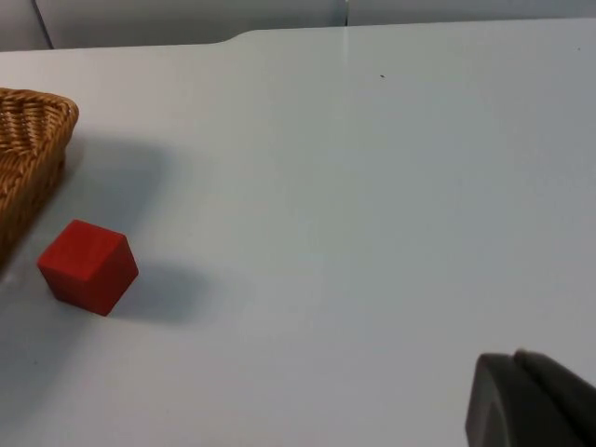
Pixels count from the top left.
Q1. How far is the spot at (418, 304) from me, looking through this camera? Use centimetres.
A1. 46

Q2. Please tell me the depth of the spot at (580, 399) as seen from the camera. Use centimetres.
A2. 10

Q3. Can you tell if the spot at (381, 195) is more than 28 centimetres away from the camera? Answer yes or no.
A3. yes

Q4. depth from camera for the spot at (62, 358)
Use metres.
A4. 0.44

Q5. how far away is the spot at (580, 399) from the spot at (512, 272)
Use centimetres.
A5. 40

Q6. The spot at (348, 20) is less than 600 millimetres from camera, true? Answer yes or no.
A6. no

